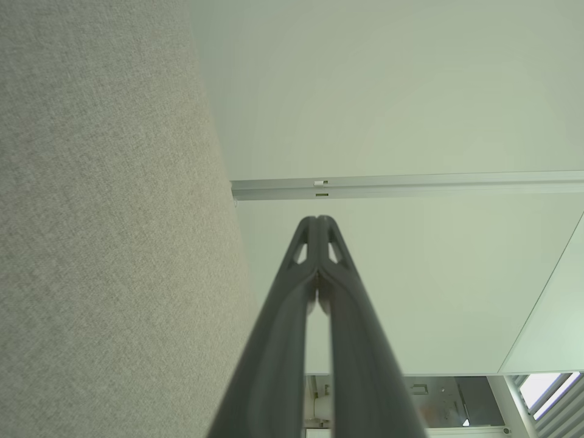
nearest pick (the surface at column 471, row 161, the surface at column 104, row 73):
surface at column 104, row 73
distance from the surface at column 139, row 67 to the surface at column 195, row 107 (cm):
9.2
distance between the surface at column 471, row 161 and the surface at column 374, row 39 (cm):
34.3
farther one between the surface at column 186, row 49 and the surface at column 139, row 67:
surface at column 186, row 49
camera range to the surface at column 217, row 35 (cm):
57.5
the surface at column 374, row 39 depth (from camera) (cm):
53.3
